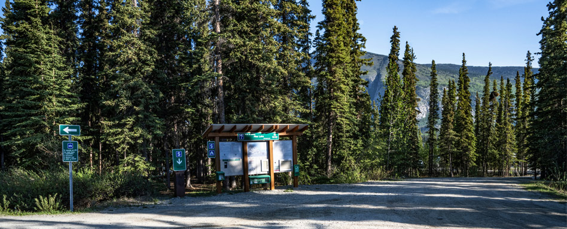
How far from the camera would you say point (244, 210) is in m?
9.76

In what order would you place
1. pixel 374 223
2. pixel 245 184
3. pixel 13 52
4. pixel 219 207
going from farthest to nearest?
pixel 13 52, pixel 245 184, pixel 219 207, pixel 374 223

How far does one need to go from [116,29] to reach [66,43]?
6.97 meters

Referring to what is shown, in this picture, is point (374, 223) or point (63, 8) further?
point (63, 8)

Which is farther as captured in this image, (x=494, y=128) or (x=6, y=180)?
(x=494, y=128)

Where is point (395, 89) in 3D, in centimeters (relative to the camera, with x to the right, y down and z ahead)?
(962, -210, 2727)

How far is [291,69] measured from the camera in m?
21.3

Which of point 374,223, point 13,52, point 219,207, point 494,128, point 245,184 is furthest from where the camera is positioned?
point 494,128

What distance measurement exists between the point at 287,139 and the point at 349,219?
8373 millimetres

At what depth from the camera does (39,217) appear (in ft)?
29.4

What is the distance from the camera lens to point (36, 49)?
19.5 meters

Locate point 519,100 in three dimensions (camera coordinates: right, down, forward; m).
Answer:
(41.10, -2.40, 55.38)

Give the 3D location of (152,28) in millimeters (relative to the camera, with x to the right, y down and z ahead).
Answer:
(-8414, -5520, 20375)

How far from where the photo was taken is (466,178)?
2688 cm

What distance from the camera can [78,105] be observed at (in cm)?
2008

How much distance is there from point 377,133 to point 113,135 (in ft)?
65.9

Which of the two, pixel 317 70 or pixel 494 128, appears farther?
pixel 494 128

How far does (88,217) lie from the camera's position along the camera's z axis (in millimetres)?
8945

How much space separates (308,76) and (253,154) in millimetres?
11789

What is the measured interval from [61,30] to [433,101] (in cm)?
5088

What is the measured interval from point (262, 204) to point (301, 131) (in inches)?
213

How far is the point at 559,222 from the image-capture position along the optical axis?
7.38 meters

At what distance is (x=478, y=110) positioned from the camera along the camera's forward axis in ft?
194
